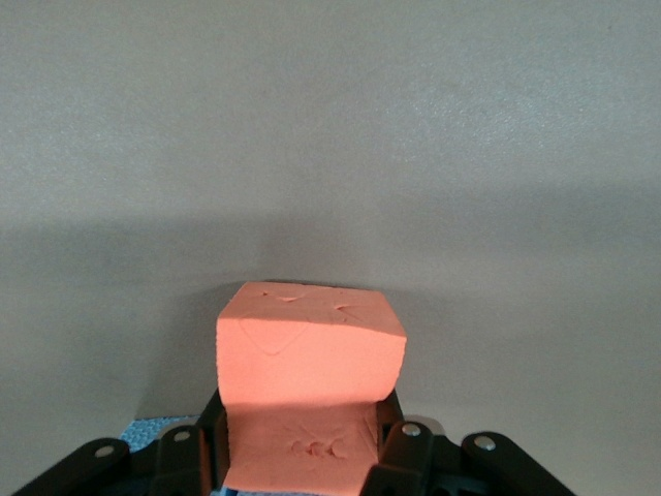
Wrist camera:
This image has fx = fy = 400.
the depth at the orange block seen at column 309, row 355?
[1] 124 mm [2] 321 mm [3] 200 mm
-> 1
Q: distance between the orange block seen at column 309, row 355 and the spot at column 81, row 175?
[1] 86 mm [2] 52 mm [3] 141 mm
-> 3
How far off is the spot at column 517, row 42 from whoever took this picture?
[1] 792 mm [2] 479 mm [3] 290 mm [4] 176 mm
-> 4
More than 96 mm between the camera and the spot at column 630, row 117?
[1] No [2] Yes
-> 2
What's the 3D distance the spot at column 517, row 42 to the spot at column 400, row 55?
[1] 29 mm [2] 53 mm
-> 2
